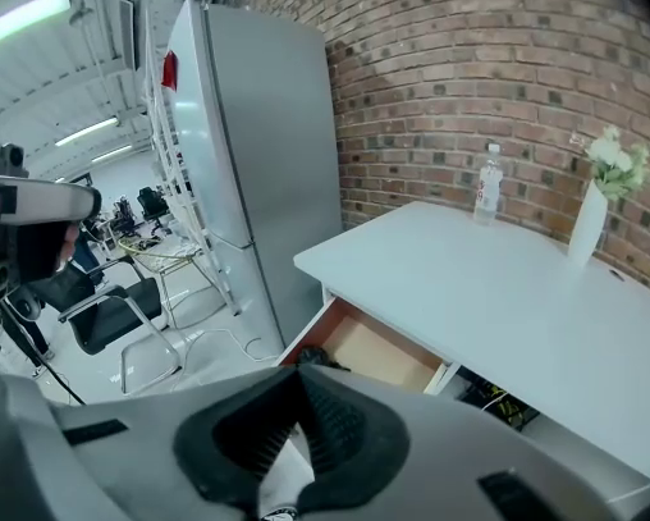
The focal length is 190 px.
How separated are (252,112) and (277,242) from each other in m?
0.457

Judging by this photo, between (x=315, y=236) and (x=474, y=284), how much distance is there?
2.169 ft

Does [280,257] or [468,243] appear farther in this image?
[280,257]

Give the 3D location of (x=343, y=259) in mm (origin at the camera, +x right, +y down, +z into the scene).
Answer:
(38, -2, 393)

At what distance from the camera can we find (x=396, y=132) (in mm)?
653

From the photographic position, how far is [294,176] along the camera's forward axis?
0.684 m

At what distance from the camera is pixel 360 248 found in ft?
1.394

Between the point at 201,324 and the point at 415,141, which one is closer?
the point at 415,141

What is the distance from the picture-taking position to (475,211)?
0.502 metres

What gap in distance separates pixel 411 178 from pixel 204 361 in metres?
1.401

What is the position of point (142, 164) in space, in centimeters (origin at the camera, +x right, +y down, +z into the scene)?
(-435.6, -242.7, 323.5)

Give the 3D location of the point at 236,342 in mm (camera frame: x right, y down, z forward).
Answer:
(-546, 514, 1066)

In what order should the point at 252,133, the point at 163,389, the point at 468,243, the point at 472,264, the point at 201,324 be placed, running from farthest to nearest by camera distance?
the point at 201,324 > the point at 163,389 > the point at 252,133 > the point at 468,243 > the point at 472,264

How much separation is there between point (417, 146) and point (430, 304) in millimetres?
618

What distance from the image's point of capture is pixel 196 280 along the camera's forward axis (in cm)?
166.3

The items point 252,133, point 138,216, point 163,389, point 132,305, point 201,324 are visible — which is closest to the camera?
point 252,133

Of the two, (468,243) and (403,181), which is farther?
(403,181)

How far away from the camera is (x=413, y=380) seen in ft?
1.207

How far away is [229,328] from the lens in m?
1.161

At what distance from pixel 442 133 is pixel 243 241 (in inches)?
30.14

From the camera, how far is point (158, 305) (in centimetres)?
73.5

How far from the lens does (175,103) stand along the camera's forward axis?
1.692ft

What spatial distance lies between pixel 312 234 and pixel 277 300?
0.328m
